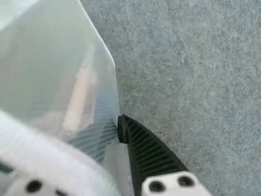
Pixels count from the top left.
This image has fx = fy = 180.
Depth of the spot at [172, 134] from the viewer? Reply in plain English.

The estimated depth of the spot at [172, 134] from the camera is 294 millimetres.

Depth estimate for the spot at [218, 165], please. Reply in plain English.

From where the picture was taken, the spot at [218, 165] is about 316 millimetres away.

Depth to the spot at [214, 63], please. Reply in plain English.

The estimated depth of the spot at [214, 63] from the camera is 288 millimetres.

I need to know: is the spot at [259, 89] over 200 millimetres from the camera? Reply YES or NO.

YES

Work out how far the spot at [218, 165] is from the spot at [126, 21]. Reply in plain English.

The direct distance between the spot at [218, 165] and the spot at [126, 21] works out to 275 millimetres.

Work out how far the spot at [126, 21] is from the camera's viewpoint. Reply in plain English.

The camera is separated from the spot at [126, 21] by 257 millimetres.

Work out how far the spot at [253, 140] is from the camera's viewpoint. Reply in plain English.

Along the camera's viewing axis, the spot at [253, 140] is 321 millimetres out.

